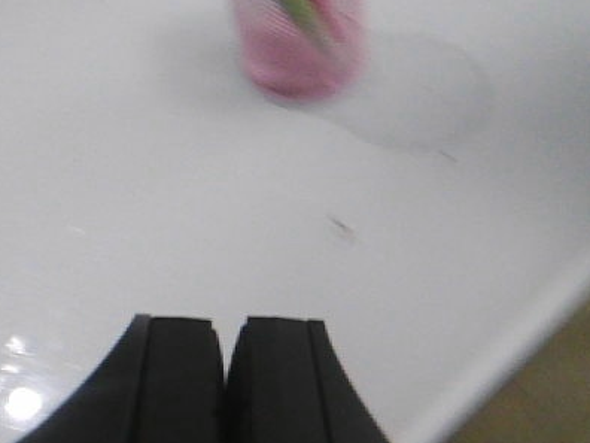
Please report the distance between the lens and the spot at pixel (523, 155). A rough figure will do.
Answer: 41 centimeters
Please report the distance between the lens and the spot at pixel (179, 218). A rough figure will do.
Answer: 41 centimeters
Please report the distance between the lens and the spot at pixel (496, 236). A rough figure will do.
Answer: 38 centimeters
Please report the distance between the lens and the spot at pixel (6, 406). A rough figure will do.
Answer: 35 centimeters
